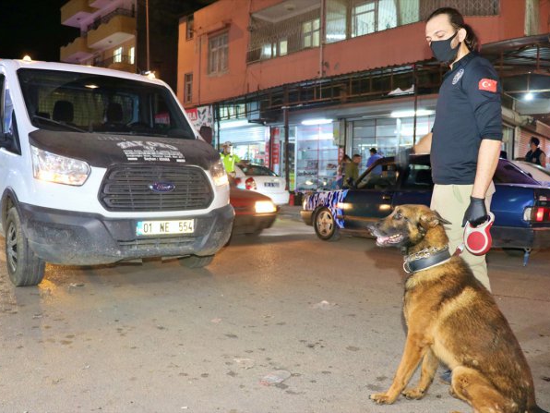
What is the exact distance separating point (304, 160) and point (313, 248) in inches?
472

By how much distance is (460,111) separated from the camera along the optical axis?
3.12m

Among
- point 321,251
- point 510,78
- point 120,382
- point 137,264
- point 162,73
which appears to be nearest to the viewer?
point 120,382

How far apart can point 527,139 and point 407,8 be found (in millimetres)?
6652

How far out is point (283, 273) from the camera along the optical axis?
633cm

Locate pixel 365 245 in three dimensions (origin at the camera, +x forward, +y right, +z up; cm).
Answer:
(880, 157, -67)

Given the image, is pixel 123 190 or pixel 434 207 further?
pixel 123 190

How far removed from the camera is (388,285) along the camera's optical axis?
5.74 meters

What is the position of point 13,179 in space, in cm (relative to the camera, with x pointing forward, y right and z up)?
(510, -259, 26)

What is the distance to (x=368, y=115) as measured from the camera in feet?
55.2

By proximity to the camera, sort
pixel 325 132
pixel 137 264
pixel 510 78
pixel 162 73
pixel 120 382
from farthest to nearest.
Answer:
pixel 162 73 > pixel 325 132 > pixel 510 78 > pixel 137 264 > pixel 120 382

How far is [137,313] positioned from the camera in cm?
455

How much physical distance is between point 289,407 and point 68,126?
154 inches

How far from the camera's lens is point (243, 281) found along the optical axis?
231 inches

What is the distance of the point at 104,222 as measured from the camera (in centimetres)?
466

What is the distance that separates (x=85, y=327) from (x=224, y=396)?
5.62 ft

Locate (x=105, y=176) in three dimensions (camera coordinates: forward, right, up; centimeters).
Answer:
(467, -154, 27)

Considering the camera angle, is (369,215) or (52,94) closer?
(52,94)

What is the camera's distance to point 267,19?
21.1 metres

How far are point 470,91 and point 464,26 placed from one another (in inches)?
19.1

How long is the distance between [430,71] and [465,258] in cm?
1215

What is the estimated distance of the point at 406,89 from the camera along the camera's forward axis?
47.5 feet

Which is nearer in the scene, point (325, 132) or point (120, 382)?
point (120, 382)
